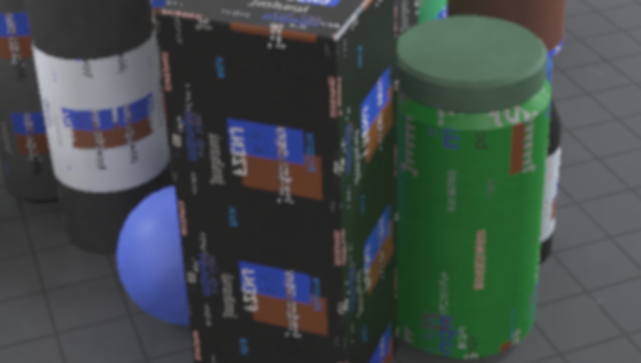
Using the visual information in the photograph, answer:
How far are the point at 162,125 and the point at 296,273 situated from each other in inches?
7.23

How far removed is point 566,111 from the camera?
2.492 feet

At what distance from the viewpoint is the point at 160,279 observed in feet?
1.831

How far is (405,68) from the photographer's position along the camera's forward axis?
50.0cm

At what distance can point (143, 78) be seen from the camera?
60.6cm

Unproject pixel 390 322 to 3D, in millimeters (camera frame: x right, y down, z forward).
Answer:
(32, 64, 552)

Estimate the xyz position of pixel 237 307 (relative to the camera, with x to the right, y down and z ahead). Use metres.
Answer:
(-0.034, 0.051, 0.500)

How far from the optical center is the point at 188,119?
457mm

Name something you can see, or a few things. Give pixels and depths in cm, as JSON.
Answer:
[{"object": "bottle", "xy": [91, 34], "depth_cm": 57.8}, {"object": "box", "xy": [286, 185], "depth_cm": 45.7}, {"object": "jar", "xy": [469, 183], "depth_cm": 50.7}]

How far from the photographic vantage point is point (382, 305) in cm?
53.5

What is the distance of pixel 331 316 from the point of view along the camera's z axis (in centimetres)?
48.4

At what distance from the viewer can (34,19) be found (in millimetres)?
585
